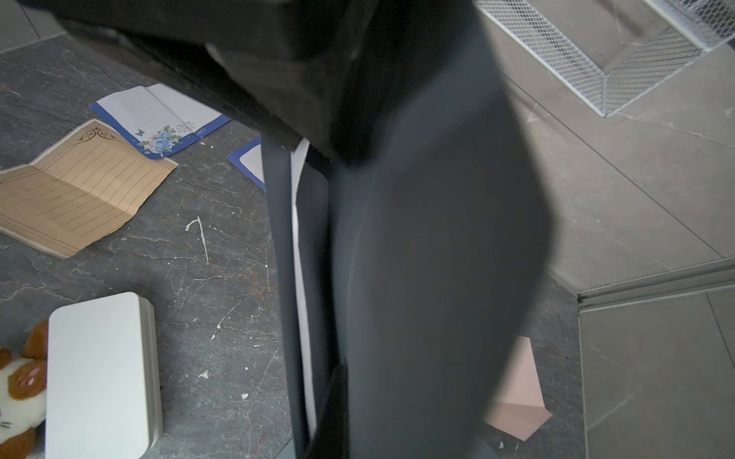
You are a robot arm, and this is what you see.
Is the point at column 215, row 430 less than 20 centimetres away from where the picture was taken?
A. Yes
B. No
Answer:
B
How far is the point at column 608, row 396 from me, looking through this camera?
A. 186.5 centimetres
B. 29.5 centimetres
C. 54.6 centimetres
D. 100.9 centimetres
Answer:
C
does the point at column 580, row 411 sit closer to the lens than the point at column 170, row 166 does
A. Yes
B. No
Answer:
B
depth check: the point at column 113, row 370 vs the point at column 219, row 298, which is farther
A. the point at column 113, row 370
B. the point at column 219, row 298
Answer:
B
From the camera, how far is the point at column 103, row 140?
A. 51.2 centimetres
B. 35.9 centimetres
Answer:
B
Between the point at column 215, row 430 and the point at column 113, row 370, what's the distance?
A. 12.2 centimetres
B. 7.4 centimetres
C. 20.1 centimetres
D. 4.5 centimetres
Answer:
A
